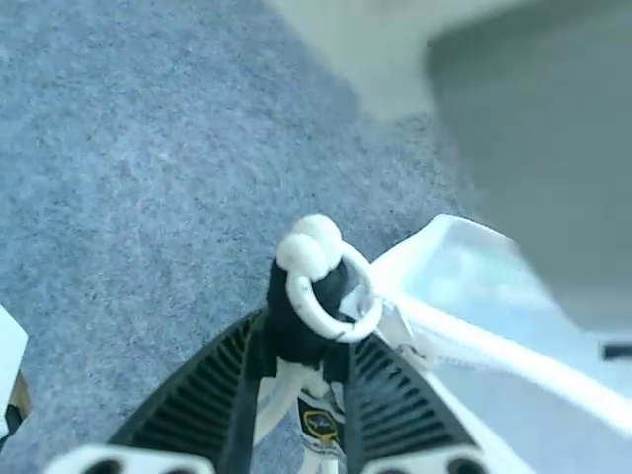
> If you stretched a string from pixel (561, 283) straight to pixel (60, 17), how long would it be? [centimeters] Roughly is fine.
45 centimeters
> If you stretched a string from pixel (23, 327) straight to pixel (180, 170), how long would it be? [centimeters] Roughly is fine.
13 centimeters
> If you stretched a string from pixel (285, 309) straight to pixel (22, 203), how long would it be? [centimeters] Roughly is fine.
23 centimeters
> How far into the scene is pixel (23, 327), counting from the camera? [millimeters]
221 millimeters
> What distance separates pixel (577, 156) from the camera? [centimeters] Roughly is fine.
40 centimeters
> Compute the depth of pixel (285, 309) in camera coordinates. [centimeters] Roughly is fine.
11 centimeters
